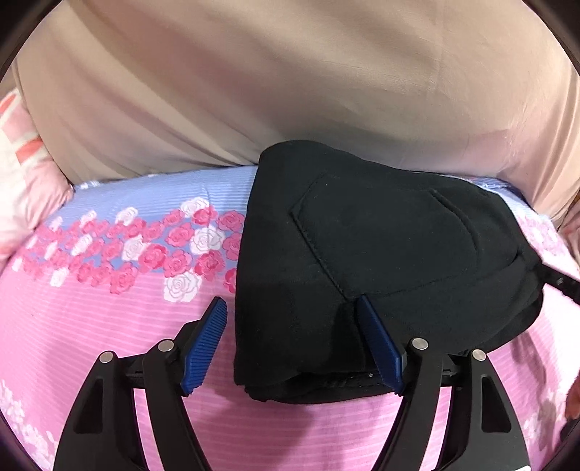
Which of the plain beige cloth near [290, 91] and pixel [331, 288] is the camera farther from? The plain beige cloth near [290, 91]
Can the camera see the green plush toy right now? No
